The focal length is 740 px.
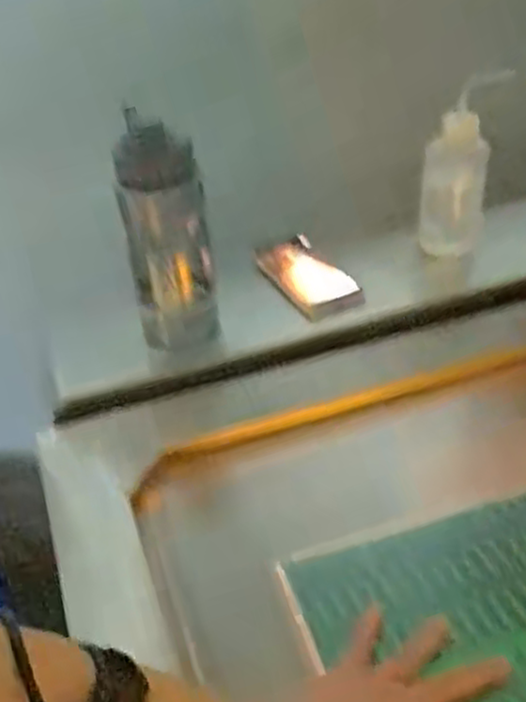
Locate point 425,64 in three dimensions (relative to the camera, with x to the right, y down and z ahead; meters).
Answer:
(0.271, -0.478, 1.255)

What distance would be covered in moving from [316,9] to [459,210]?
40.2 cm

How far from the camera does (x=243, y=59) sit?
1.06m

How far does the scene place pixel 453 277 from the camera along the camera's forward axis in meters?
0.98

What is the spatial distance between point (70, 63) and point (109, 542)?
0.58 m

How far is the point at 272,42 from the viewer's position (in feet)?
3.52

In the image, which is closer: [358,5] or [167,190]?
[167,190]

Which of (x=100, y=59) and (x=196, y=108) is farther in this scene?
(x=196, y=108)

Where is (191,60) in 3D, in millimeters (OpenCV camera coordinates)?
(-100, -404, 1035)

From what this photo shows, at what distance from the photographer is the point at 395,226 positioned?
1.57 m

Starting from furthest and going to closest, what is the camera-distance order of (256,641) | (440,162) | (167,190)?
(440,162) → (167,190) → (256,641)

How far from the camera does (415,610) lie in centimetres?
62.3

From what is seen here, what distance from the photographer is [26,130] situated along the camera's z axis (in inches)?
41.52

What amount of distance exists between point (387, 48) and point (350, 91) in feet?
0.40

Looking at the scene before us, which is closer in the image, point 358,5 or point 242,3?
point 242,3

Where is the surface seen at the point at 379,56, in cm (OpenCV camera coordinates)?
(18.9, -47.6, 121.6)

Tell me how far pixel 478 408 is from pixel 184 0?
0.61 meters

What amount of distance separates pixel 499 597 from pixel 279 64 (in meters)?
0.82

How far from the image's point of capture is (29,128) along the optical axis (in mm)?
1037

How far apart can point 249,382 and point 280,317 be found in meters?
0.11

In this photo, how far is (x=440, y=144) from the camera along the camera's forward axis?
2.928 feet

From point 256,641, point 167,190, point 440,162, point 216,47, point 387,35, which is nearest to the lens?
point 256,641

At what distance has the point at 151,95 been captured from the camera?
1079mm
